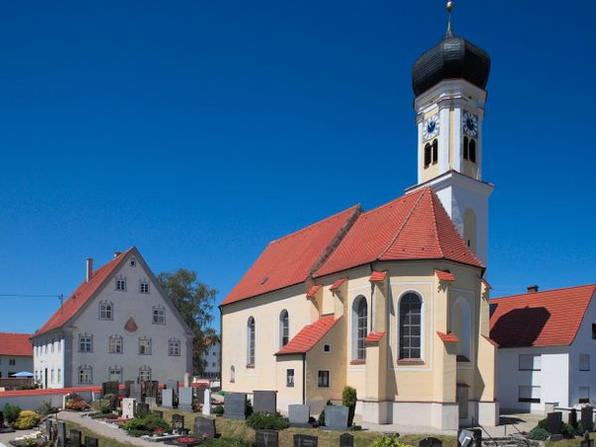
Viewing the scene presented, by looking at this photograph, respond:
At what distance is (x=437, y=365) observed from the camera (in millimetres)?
28145

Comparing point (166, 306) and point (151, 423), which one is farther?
point (166, 306)

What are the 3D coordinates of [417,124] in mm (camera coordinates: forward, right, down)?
(38428, 7247, -5959)

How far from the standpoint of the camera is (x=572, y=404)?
33.7 metres

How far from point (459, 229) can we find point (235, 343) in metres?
18.3

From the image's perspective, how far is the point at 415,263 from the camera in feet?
96.7

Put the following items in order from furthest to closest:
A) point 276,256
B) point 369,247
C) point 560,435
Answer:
point 276,256
point 369,247
point 560,435

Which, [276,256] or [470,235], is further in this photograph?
[276,256]

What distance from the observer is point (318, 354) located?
30776mm

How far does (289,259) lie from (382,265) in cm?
1302

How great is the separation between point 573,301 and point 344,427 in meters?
18.1

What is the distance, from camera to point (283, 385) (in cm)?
3243

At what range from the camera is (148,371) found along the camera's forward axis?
48.3m

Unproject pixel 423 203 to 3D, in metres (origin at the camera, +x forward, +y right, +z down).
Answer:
(32.31, 6.39, -1.00)

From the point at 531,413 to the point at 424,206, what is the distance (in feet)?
42.6

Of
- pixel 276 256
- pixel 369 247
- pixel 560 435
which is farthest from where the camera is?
pixel 276 256

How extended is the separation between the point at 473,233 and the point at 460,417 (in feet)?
37.3

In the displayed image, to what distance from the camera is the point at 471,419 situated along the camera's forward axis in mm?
28860

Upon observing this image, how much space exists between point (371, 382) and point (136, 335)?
24979 millimetres

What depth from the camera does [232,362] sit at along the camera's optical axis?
44977mm

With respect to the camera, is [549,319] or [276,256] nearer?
[549,319]

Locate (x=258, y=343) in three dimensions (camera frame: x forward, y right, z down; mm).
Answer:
(40538, -2531, 7641)

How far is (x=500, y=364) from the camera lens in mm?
37519
